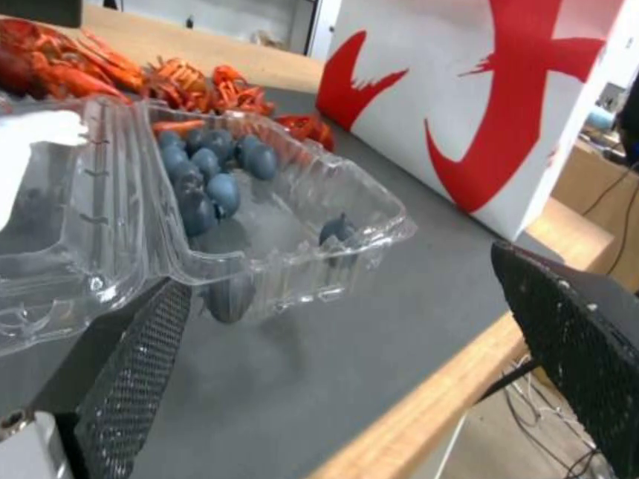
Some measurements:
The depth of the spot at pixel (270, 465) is 13 centimetres.
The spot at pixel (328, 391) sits 17 centimetres from the camera.
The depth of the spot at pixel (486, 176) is 39 centimetres.
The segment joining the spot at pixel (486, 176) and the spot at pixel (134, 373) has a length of 38 centimetres.
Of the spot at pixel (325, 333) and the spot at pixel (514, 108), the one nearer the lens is the spot at pixel (325, 333).
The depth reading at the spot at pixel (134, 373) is 8 centimetres.
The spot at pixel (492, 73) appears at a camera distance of 36 centimetres.
